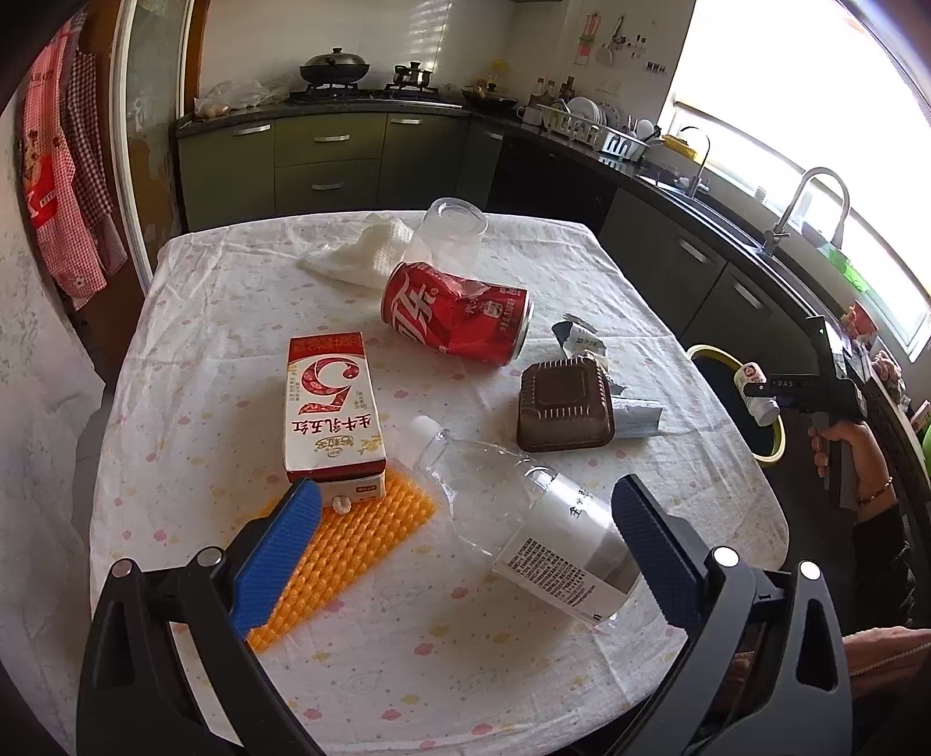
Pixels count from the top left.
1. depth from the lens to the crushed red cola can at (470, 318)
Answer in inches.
10.1 inches.
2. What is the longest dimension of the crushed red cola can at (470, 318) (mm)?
112 millimetres.
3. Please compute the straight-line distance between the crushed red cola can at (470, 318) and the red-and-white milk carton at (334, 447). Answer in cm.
13.8 centimetres.
